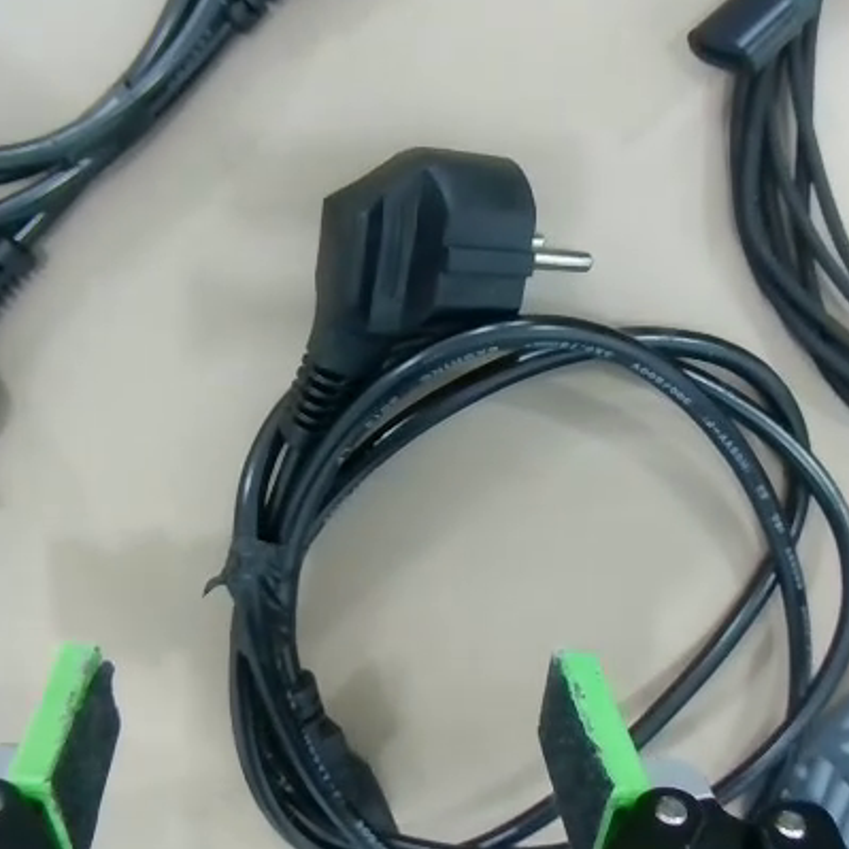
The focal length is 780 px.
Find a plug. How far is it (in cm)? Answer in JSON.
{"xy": [430, 243], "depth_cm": 14.1}
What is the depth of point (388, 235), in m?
0.142
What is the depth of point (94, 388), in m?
0.168
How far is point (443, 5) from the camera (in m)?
0.159
